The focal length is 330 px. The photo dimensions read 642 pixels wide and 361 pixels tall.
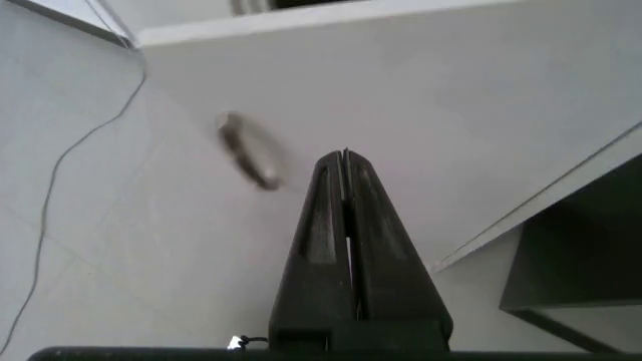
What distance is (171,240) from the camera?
1014 millimetres

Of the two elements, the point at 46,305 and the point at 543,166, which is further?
the point at 46,305

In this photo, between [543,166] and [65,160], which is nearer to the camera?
[543,166]

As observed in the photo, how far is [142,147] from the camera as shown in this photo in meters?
1.154

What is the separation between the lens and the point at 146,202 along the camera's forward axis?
107.3cm

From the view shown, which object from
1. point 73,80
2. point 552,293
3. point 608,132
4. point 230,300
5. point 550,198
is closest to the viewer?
point 608,132

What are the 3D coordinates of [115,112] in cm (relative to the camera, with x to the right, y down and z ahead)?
(-76.5, -24.6, 123.1)

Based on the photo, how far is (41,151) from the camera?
122.1cm

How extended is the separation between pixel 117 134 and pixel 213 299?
71.0 cm

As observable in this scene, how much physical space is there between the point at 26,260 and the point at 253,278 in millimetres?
774

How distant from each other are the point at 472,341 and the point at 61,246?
4.111 ft

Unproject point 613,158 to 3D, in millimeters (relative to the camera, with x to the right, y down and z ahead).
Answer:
(205, -13, 228)

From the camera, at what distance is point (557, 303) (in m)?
0.554

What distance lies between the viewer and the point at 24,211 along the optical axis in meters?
1.136

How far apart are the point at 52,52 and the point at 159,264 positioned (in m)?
1.131

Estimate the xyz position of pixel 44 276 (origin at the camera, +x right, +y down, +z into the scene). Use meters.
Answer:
(-0.868, 0.311, 1.033)

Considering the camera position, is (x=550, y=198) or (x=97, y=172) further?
(x=97, y=172)

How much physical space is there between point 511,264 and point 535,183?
2.128ft

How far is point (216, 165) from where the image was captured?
42.58 inches

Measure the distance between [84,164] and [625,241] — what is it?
1.458 meters

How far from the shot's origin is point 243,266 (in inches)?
37.59

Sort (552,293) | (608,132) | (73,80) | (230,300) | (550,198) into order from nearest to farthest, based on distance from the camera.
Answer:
(608,132) → (550,198) → (552,293) → (230,300) → (73,80)

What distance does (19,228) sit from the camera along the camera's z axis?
3.651 feet
